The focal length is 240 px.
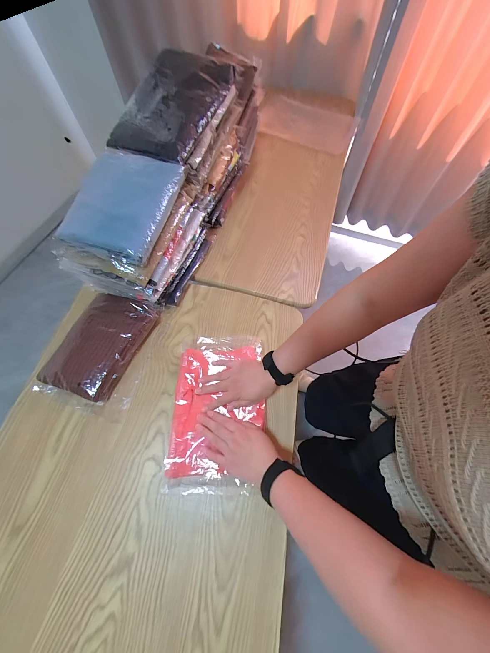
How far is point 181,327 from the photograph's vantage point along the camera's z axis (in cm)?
59.2

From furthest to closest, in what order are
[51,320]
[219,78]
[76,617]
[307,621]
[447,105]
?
[51,320], [447,105], [307,621], [219,78], [76,617]

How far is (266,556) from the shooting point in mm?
406

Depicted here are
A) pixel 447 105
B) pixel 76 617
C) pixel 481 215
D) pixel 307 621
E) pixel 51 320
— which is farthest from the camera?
pixel 51 320

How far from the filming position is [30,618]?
37.7 centimetres

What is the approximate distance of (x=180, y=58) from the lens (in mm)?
515

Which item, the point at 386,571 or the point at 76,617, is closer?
the point at 386,571

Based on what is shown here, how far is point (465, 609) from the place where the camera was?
169 mm

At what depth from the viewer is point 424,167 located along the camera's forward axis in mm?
1262

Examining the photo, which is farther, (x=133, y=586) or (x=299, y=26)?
(x=299, y=26)

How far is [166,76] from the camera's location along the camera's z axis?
51.5cm

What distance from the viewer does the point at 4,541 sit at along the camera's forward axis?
41.4cm

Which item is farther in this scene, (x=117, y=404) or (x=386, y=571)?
(x=117, y=404)

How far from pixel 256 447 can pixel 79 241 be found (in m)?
0.51

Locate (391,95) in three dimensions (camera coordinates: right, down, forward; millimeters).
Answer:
(637, -1002, 1032)

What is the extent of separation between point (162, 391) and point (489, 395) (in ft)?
1.67

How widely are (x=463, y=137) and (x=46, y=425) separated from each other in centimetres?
184.0

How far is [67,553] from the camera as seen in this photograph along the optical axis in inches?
16.21

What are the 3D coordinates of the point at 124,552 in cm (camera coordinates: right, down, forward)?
(-20.4, 38.5, 40.4)

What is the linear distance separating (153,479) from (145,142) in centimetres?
66.9

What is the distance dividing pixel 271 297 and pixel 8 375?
1.53 m

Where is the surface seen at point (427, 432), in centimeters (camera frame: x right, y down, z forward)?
(17.7, 10.3, 23.0)

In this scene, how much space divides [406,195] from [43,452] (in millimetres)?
1897
